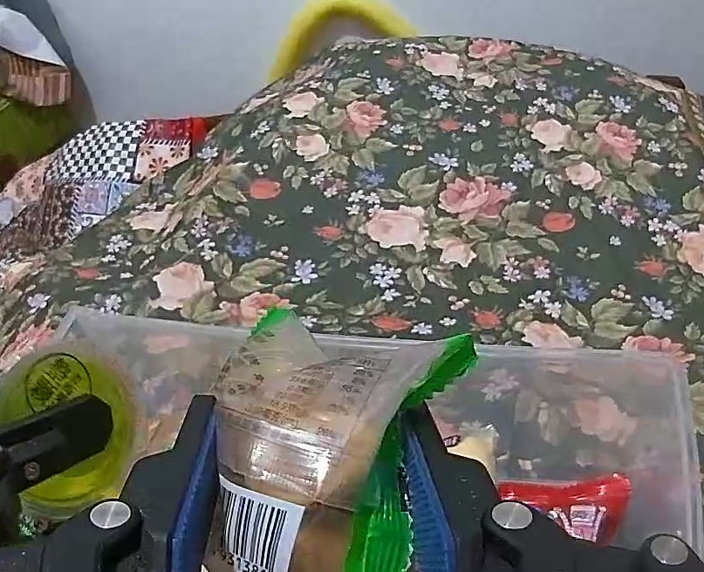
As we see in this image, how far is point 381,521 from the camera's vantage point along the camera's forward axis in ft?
0.319

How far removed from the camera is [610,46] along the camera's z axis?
4.146ft

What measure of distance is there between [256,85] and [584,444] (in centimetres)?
151.8

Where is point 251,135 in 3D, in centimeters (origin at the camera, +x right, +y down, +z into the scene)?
(-10.0, -15.3, 52.7)

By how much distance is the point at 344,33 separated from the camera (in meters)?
1.352

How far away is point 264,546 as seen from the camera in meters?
0.097

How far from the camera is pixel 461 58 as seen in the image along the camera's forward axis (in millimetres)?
607

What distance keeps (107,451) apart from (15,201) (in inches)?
42.93

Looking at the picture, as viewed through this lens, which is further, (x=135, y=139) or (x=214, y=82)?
(x=214, y=82)

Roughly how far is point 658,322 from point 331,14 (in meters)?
1.277

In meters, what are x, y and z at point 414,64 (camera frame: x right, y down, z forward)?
(0.078, -0.261, 0.598)

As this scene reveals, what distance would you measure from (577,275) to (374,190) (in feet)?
0.637

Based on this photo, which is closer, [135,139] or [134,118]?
[135,139]

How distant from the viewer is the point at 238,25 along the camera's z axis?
1.383 metres

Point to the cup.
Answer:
(113, 383)

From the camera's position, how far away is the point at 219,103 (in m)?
1.558

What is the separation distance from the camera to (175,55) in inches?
57.43
